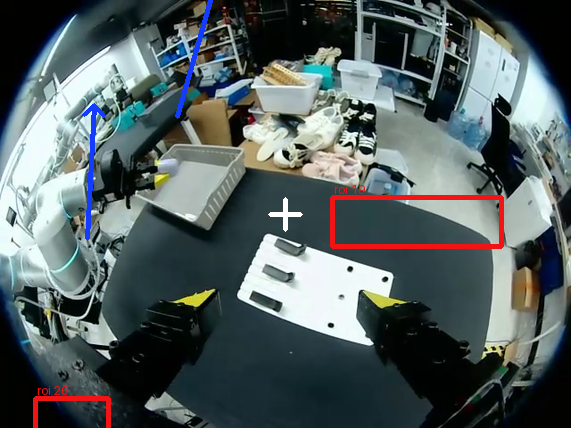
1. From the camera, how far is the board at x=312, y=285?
around 36.1 cm
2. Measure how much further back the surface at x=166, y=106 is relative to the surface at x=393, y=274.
around 53.7 cm
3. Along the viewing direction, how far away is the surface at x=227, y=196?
around 49.9 cm
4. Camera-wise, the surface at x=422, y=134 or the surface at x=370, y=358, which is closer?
the surface at x=370, y=358
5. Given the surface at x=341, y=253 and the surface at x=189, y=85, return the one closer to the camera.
the surface at x=341, y=253
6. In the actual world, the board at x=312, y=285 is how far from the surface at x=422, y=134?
around 241.5 cm
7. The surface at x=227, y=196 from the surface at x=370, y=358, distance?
around 52.6 cm
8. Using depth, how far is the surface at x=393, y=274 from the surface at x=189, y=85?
around 385.7 cm
